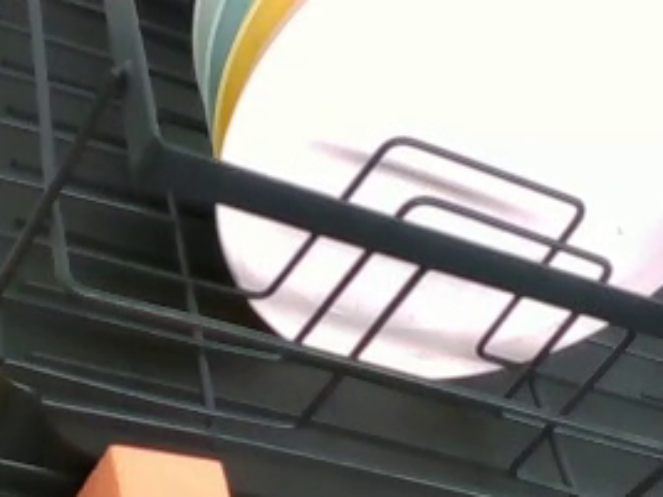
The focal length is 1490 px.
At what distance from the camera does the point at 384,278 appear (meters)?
Somewhere near 0.538 m.
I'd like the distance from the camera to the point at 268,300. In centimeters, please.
It's roughly 52.5 cm from the lens.
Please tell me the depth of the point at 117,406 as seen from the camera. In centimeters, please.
Depth: 45.3 cm.
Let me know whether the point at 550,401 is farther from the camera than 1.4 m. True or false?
False
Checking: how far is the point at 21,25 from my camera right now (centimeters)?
Close to 58.1 cm.
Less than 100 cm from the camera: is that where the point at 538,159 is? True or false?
True
